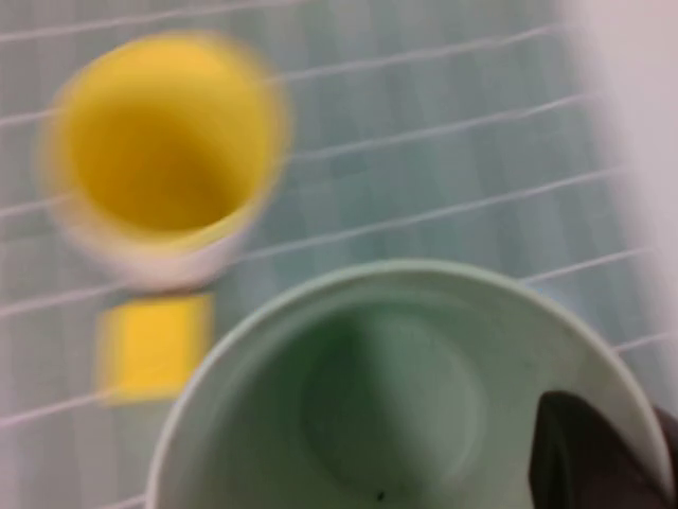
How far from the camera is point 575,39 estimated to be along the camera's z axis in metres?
0.39

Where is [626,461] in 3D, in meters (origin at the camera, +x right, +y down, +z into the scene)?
(0.040, 0.027, 0.088)

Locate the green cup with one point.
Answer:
[392,392]

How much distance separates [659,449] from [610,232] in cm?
30.4

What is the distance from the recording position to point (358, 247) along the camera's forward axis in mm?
337

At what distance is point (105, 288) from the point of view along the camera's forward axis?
310mm

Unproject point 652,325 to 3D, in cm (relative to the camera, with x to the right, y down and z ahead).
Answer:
(17.9, 3.5, 36.0)

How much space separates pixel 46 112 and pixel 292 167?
12.8 cm

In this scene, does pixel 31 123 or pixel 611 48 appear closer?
pixel 31 123

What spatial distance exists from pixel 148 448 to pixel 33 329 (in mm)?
78

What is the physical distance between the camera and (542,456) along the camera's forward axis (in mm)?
109

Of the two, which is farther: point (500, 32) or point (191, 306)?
point (500, 32)

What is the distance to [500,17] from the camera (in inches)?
15.88

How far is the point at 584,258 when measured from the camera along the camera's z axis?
36.3 centimetres

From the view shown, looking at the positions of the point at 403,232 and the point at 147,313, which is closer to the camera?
the point at 147,313

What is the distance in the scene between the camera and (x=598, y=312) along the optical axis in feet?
1.17

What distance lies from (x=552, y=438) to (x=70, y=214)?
0.27 meters

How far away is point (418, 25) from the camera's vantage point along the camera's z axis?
0.39 metres
